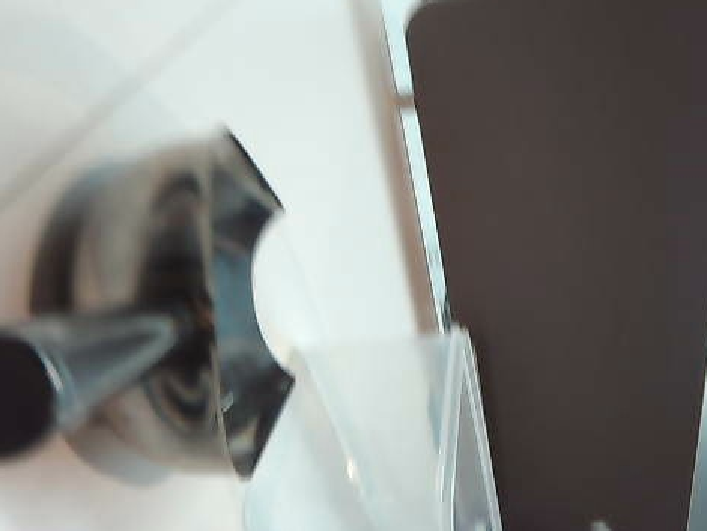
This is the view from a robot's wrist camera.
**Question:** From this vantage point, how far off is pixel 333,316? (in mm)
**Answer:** 504 millimetres

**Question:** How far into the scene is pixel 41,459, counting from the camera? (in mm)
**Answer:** 219 millimetres

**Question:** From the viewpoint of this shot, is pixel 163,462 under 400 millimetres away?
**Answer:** yes

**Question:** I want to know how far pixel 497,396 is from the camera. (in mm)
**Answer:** 942 millimetres

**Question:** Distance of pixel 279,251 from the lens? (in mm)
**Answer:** 412 millimetres

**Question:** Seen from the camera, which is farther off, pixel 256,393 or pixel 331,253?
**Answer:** pixel 331,253

